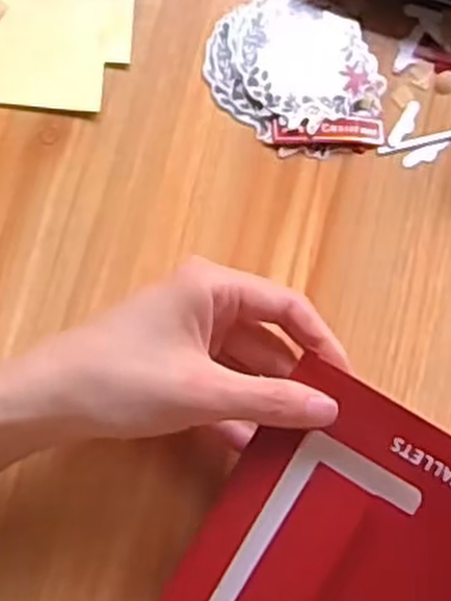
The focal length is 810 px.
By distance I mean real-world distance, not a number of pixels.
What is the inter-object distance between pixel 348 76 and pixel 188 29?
0.086m

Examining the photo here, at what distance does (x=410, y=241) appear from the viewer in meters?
0.421

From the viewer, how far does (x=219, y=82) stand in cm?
43.4

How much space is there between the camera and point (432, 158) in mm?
434

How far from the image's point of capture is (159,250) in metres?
0.409

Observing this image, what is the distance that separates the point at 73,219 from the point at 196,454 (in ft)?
0.427

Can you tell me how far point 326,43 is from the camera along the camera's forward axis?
44.1 cm

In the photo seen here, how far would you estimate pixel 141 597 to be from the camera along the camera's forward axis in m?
0.360

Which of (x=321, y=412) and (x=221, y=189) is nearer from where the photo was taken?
(x=321, y=412)

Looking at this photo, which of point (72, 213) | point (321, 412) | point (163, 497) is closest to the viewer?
point (321, 412)

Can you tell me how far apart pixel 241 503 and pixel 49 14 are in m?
0.264

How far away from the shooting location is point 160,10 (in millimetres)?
442

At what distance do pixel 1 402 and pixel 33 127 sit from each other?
16.6 cm

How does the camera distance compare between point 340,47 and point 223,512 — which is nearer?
point 223,512

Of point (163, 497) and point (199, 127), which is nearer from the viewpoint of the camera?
point (163, 497)

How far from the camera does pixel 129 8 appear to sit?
440 millimetres

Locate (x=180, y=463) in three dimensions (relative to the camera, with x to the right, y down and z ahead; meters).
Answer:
(-0.021, 0.076, 0.375)

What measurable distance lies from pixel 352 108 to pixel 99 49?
0.431ft

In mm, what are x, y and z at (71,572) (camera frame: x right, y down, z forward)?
(-71, 124, 362)

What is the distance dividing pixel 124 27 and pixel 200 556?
268mm

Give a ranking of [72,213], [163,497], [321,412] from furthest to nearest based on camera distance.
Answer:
[72,213] > [163,497] > [321,412]

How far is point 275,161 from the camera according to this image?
42.5cm

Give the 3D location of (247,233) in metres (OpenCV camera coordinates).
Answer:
(0.012, -0.033, 0.415)
